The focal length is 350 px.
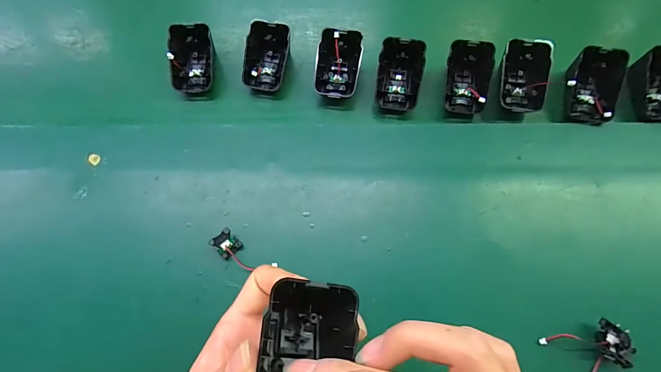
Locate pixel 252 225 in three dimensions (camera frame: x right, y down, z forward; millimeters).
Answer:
(-72, 36, 324)

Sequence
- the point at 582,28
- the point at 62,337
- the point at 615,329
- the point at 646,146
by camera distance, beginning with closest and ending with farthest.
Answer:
the point at 615,329 → the point at 62,337 → the point at 646,146 → the point at 582,28

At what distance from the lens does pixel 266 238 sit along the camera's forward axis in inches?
12.60

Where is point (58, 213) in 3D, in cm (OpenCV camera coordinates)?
(-25.8, 2.6, 33.2)

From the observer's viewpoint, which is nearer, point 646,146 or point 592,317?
point 592,317

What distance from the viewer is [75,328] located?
300 millimetres

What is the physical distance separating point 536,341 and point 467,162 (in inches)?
6.51

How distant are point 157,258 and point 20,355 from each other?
0.133 metres

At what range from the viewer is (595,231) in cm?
31.5

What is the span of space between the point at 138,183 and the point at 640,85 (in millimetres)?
506

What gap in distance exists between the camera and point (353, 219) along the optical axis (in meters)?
0.321

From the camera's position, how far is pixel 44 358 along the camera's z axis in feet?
0.965

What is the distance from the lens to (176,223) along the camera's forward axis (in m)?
0.325

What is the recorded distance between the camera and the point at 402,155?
1.131 feet

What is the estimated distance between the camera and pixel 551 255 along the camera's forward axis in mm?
312

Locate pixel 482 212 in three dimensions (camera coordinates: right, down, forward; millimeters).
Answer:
(143, 25, 329)

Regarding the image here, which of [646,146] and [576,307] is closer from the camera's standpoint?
[576,307]

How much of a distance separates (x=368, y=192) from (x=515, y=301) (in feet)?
0.520

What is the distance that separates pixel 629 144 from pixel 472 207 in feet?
0.550

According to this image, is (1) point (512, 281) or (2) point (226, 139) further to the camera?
(2) point (226, 139)

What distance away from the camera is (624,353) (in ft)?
0.877

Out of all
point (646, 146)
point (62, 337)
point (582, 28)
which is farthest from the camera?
point (582, 28)

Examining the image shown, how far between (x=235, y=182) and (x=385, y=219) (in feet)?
0.481
